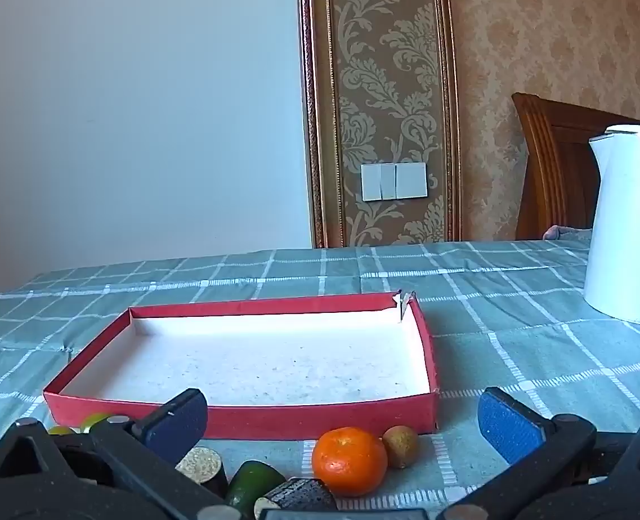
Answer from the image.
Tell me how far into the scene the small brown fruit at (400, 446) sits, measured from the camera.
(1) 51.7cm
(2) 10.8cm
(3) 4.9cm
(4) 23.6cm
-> 4
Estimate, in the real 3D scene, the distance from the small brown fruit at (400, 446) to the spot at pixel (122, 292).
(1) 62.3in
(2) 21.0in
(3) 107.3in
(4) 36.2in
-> 2
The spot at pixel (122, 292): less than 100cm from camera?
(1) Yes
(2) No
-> 1
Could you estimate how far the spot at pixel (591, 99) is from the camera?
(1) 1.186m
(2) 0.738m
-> 1
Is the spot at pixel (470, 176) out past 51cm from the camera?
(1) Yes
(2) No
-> 1
